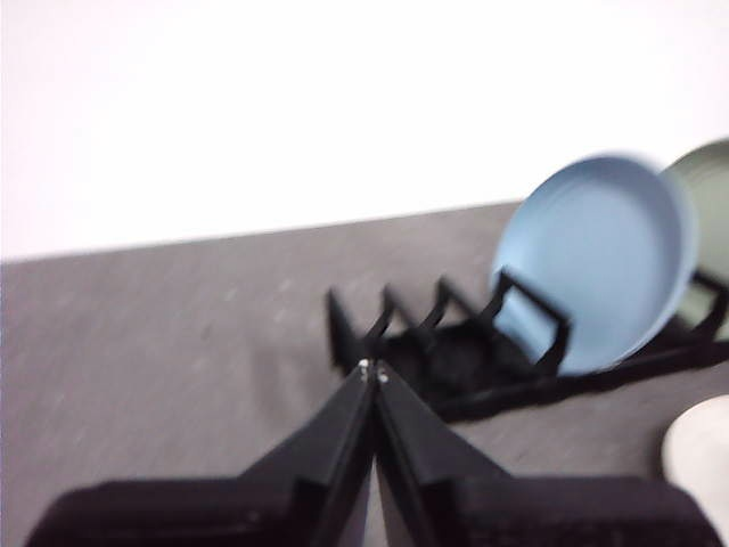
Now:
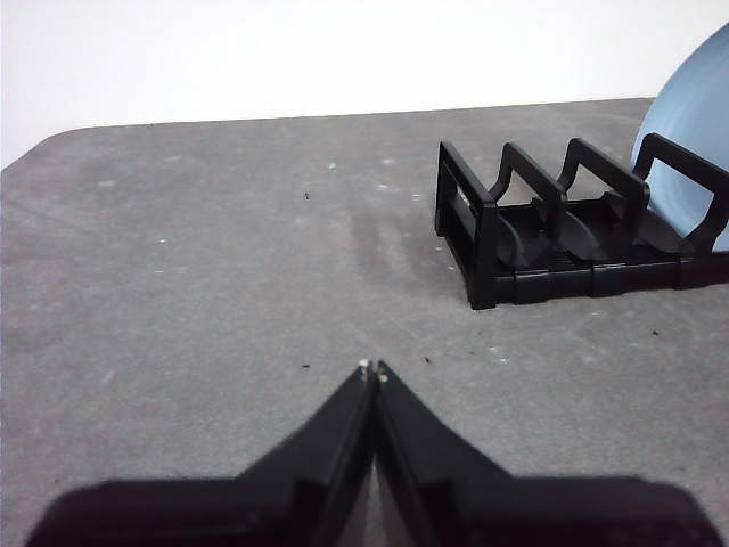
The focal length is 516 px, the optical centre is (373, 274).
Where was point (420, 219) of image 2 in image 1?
[317, 347]
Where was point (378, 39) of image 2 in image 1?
[270, 166]
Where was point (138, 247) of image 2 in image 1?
[31, 411]
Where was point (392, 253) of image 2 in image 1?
[291, 391]
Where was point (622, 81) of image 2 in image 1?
[487, 191]
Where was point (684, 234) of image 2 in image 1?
[535, 359]
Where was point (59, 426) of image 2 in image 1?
out of view
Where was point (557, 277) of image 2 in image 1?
hidden
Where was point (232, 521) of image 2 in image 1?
on the gripper
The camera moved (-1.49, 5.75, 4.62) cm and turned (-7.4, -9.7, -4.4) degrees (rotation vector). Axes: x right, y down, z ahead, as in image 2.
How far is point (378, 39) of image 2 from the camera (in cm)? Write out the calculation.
Same point in image 1: (270, 166)
Lens distortion: small
With the camera's turn undone = (270, 166) rotated by (7.4, 9.7, 4.4) degrees = (368, 92)
Disparity in y = 92 − 39 = 53 px
Pixels from centre = 92 − 274 = -182 px
Depth = (focal length × move down − pixels from centre × move ahead) ÷ disparity = (516 × 5.75 − (-182) × 4.62) ÷ 53 = (2967 − (-840.84)) ÷ 53 = 3807.84 ÷ 53 = 71.8 cm
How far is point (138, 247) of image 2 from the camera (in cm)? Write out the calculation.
Same point in image 1: (31, 411)
Lens distortion: small
With the camera's turn undone = (31, 411) rotated by (7.4, 9.7, 4.4) degrees = (145, 312)
Disparity in y = 312 − 247 = 65 px
Pixels from centre = 312 − 274 = 38 px
Depth = (focal length × move down − pixels from centre × move ahead) ÷ disparity = (516 × 5.75 − 38 × 4.62) ÷ 65 = (2967 − 175.56) ÷ 65 = 2791.44 ÷ 65 = 42.9 cm
